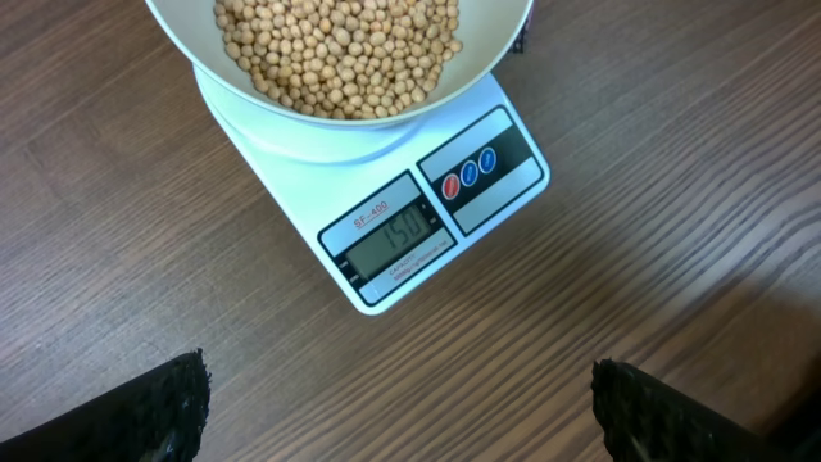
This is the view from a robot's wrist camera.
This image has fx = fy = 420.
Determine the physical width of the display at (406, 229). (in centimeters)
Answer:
That'd be about 2.0 cm.
